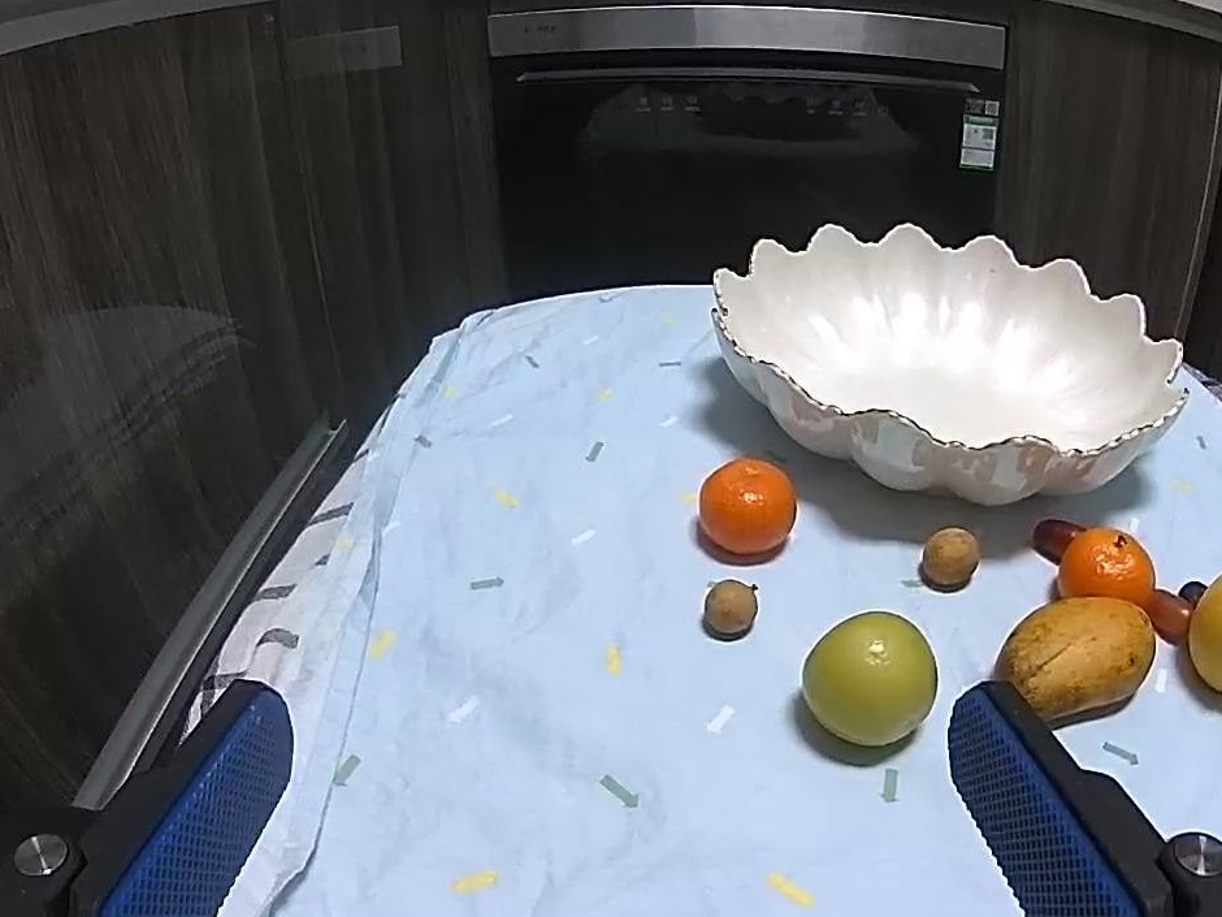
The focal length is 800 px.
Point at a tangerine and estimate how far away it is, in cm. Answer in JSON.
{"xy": [748, 498], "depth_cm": 34.9}
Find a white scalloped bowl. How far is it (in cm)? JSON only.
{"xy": [979, 376], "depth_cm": 49.3}
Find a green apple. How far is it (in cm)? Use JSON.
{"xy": [871, 675], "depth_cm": 24.9}
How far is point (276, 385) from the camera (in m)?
0.50
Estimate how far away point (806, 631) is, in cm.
32.0
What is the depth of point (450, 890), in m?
0.22
